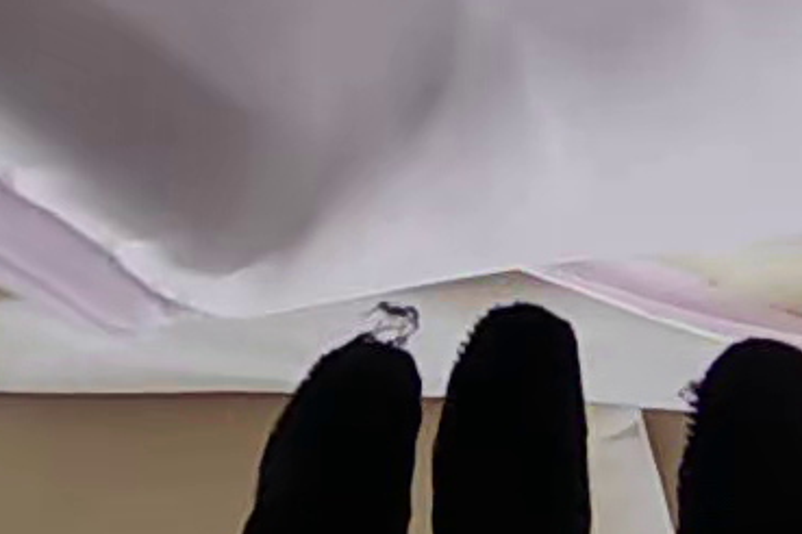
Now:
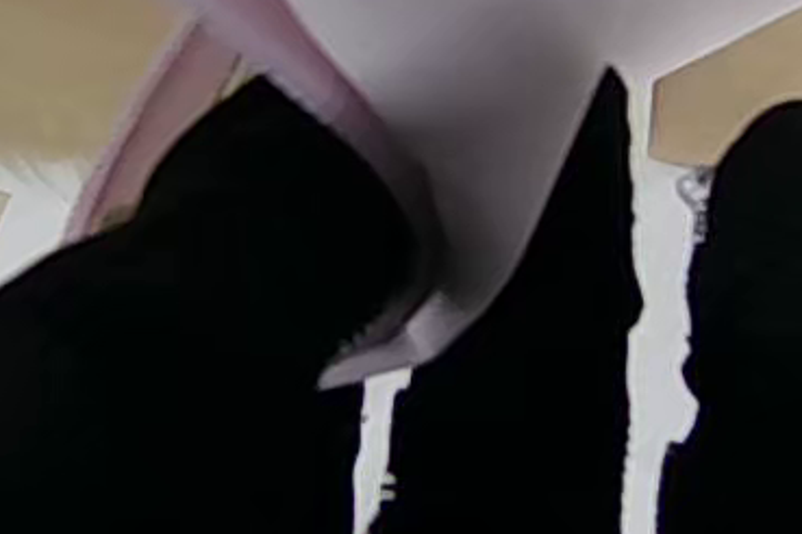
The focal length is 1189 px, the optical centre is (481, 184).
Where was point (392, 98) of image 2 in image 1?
moved
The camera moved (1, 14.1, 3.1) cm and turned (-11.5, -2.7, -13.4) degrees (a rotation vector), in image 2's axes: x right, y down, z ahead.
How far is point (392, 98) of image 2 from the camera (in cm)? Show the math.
Same point in image 1: it moved, so can't triangulate
Estimated depth ≈ 10.0 cm
